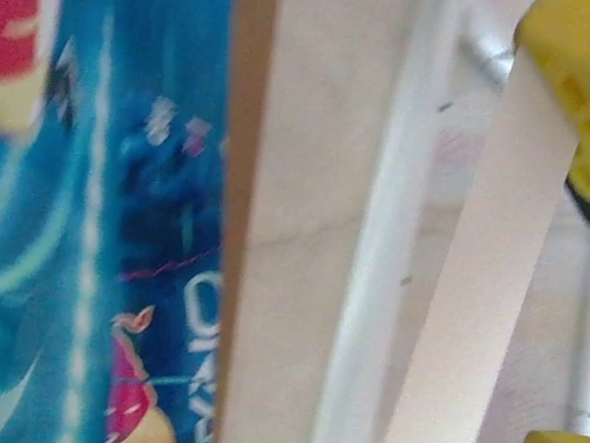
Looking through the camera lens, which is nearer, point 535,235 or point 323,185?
point 535,235

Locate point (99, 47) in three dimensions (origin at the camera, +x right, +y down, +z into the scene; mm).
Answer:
(-82, -73, 224)

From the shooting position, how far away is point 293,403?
28.8 centimetres

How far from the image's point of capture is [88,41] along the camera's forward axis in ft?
0.726

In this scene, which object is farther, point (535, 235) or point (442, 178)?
point (442, 178)

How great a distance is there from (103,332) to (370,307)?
6.04 inches

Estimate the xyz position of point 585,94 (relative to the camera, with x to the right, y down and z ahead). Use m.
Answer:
(0.078, -0.034, 0.156)

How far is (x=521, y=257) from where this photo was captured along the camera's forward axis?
16.4 centimetres

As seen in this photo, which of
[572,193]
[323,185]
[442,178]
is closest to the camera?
[572,193]

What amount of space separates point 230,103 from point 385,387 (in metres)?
0.176

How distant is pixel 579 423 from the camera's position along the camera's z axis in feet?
1.675

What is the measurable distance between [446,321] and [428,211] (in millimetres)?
228

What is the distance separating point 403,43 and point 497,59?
3.97 inches

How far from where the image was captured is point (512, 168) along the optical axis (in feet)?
0.546

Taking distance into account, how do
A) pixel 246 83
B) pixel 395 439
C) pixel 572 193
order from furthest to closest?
pixel 246 83
pixel 572 193
pixel 395 439

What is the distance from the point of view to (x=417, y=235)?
0.373 metres

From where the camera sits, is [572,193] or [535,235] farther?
[572,193]

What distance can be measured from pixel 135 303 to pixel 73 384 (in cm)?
4.2

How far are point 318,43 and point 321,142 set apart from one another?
0.057 metres

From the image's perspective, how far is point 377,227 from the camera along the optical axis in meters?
0.329

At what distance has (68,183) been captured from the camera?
21.1 centimetres

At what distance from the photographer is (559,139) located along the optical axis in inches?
6.57

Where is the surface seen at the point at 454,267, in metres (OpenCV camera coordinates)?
(0.047, 0.014, 0.164)
